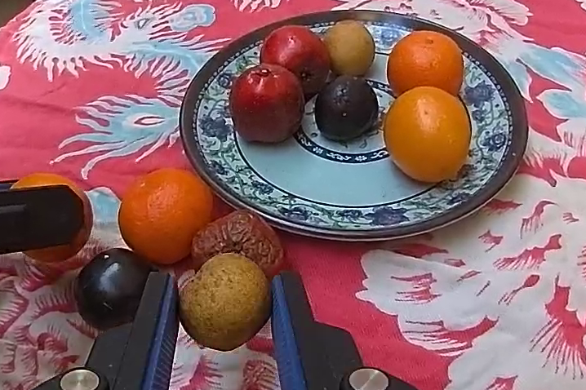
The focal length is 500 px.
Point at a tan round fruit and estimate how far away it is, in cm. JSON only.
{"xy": [224, 299], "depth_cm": 11.3}
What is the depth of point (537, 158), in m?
0.181
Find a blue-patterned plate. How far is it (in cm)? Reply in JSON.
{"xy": [314, 185], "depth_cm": 19.1}
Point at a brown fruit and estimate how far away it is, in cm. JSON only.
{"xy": [237, 233], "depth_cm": 15.2}
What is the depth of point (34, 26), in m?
0.352
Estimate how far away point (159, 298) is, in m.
0.107
